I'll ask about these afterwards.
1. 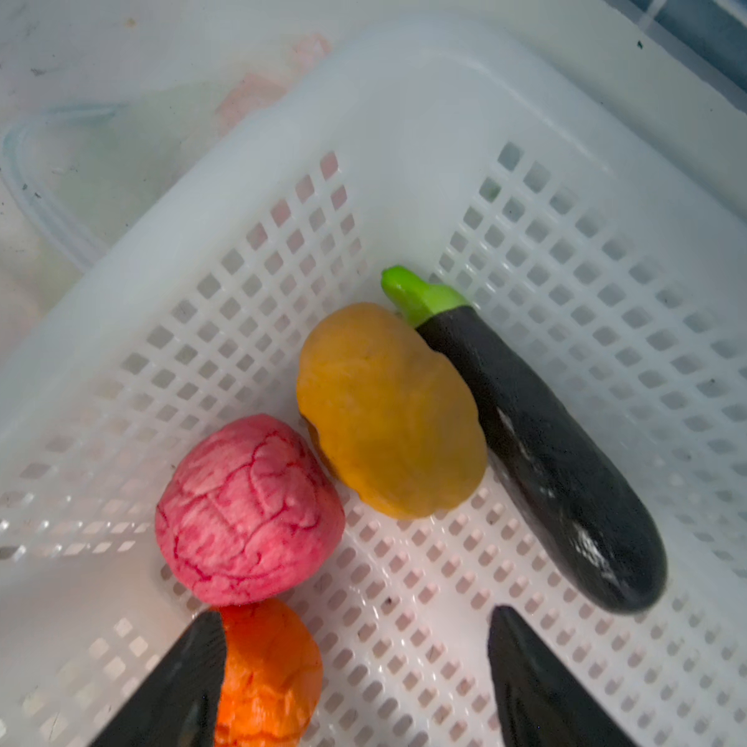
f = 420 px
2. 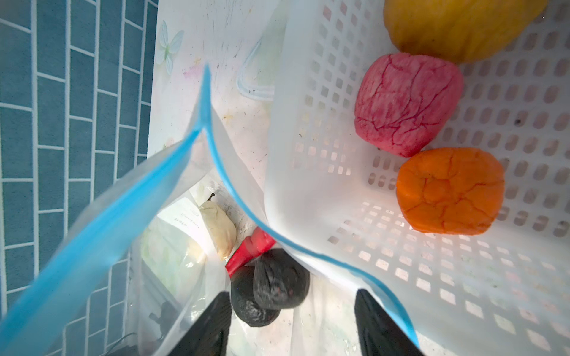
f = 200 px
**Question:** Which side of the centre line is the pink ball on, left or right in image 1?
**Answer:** left

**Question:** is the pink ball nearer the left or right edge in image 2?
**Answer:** right

